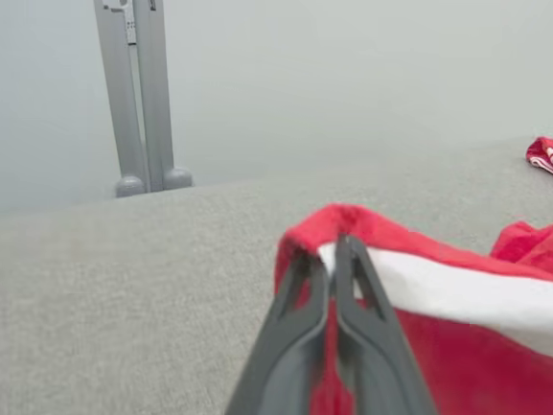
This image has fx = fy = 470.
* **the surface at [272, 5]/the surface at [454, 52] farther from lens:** The surface at [454, 52]
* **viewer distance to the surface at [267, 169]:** 31.3 inches
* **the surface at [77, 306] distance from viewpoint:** 11.1 inches
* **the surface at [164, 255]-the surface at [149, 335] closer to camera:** The surface at [149, 335]
